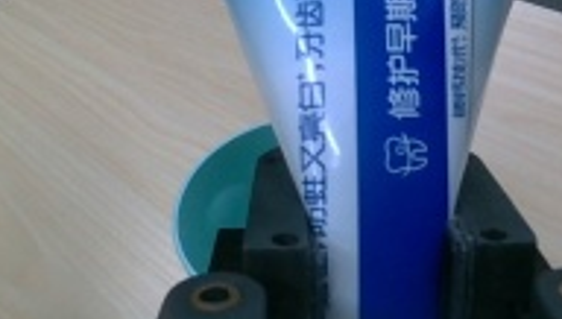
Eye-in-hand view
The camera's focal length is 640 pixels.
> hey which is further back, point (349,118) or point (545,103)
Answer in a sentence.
The farther one is point (545,103).
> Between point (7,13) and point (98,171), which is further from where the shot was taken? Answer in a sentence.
Point (7,13) is farther.
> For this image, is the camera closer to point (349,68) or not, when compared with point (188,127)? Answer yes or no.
Yes
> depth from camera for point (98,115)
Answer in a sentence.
Point (98,115) sits about 0.438 m away.
